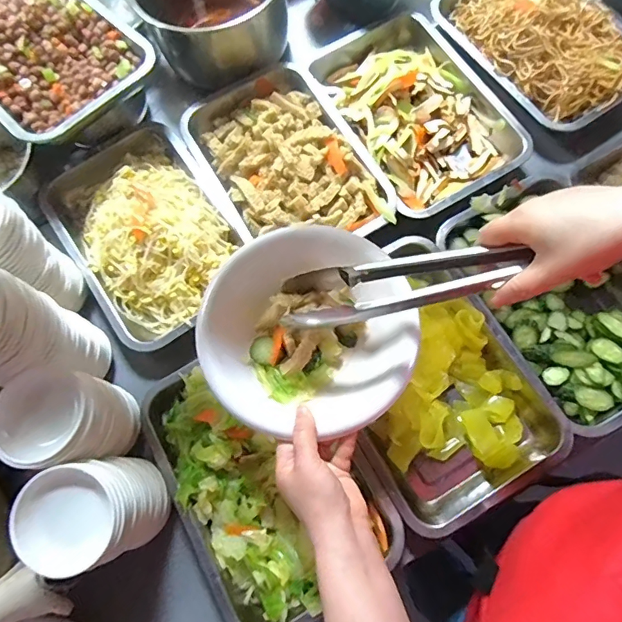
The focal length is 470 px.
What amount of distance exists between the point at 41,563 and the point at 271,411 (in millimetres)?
230

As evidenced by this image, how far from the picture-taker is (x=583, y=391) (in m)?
0.53

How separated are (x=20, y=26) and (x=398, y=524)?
2.418 ft

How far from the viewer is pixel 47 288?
52.5 centimetres

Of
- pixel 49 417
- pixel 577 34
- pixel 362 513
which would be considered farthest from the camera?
pixel 577 34

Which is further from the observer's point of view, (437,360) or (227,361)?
(437,360)

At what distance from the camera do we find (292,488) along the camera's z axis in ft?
1.29

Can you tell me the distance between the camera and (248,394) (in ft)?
1.48

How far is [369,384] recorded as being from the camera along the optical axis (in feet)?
1.48

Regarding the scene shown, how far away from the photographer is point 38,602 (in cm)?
46.2

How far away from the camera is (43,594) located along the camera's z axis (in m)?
0.47

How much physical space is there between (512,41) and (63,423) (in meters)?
0.72

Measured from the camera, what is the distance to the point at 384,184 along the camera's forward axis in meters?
0.60

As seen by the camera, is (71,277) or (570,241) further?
(71,277)

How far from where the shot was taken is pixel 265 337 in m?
0.47

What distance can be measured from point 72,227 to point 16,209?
0.539 feet

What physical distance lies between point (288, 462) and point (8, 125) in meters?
0.51

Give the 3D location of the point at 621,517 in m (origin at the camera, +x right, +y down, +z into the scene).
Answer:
(0.164, 0.109, 0.248)

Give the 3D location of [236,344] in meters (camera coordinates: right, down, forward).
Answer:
(-0.073, 0.033, 0.462)

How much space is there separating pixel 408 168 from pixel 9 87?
51.3cm

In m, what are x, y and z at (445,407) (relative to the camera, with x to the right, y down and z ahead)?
(0.156, 0.112, 0.541)

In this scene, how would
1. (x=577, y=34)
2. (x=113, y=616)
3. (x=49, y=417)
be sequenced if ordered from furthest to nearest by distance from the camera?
1. (x=577, y=34)
2. (x=113, y=616)
3. (x=49, y=417)

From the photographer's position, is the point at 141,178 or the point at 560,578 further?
the point at 141,178
